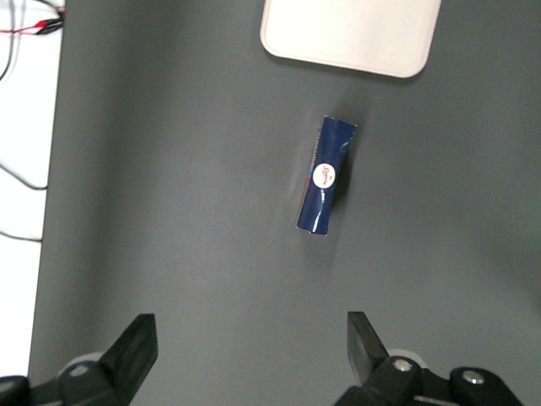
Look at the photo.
What's the range from the camera to the spot at pixel (385,353)? Tell me briefly.
Answer: About 11.4 cm.
How far are the spot at pixel (97,364) and the spot at pixel (151,335) from each other? Tell me briefly.
Answer: approx 3.5 cm
Depth estimate for the spot at pixel (356,314), please. Tell me briefly.
Answer: Close to 14.1 cm.
Who's farther from the camera here, the spot at pixel (97,364) or the spot at pixel (151,335)? Answer in a sentence.
Answer: The spot at pixel (151,335) is further away.
How far into the scene is the spot at pixel (390,385), counting from the camera? Tell me briefly.
Answer: About 9.3 cm from the camera.
At what distance from the camera does the spot at pixel (394,377) appear? Tell me briefly.
Answer: Maybe 9.6 cm.
Work out how far the spot at pixel (394,392) is from the camera's viewpoint. Tell me briefly.
Answer: Depth: 8.9 cm.
